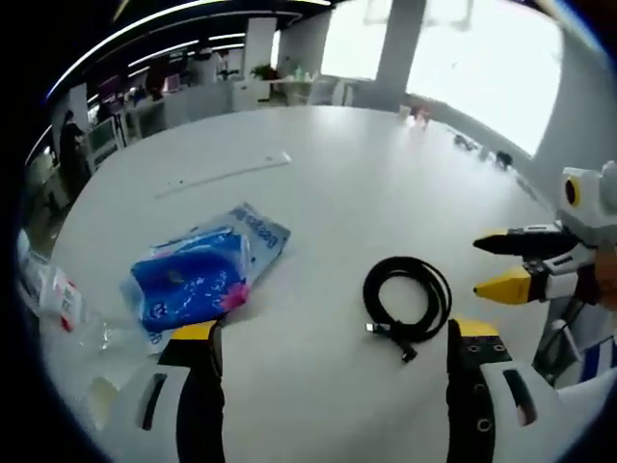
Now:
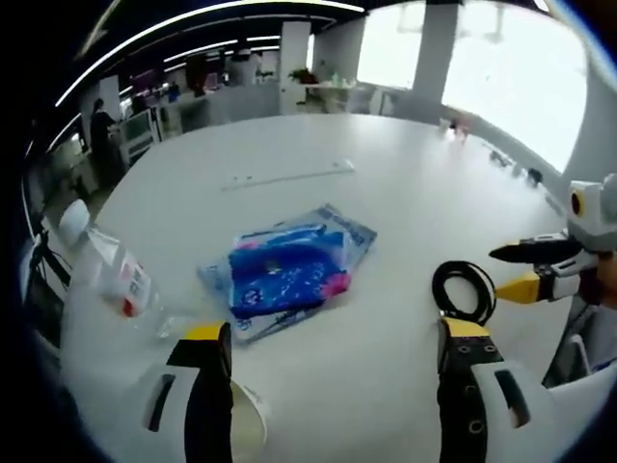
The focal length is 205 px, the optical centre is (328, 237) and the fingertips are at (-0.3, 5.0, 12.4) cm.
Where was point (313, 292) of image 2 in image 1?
[213, 305]
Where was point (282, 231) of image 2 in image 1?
[192, 237]
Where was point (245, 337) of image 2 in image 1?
[156, 351]
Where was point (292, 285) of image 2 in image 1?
[193, 296]
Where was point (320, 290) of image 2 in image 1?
[220, 302]
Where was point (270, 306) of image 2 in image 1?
[174, 319]
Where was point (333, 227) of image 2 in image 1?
[240, 229]
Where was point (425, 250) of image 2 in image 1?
[359, 246]
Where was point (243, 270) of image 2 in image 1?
[150, 283]
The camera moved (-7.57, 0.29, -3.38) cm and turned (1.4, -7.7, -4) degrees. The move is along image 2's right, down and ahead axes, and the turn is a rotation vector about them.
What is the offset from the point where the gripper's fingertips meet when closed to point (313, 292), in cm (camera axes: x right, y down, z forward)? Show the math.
Match in image 1: (213, 305)
Lens distortion: too large to triangulate
Depth by eye ≈ 21.2 cm
Right of the camera ≈ -1.6 cm
Down from the camera ≈ 5.9 cm
From the fingertips = (right, down, depth) - fingertips = (-1.6, 5.9, 21.2) - (-0.3, 5.0, 12.4) = (-1.3, 0.9, 8.8) cm
Between the fingers? no
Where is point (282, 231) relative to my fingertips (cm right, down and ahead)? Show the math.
Match in image 1: (192, 237)
Lens distortion: too large to triangulate
Depth by eye ≈ 27.5 cm
Right of the camera = (x - centre x) * depth / focal length = (282 - 328) * 27.5 / 205 = -6.2 cm
Down from the camera = (y - centre y) * depth / focal length = (231 - 237) * 27.5 / 205 = -0.8 cm
From the fingertips = (right, down, depth) - fingertips = (-6.2, -0.8, 27.5) - (-0.3, 5.0, 12.4) = (-5.9, -5.8, 15.1) cm
Between the fingers? no
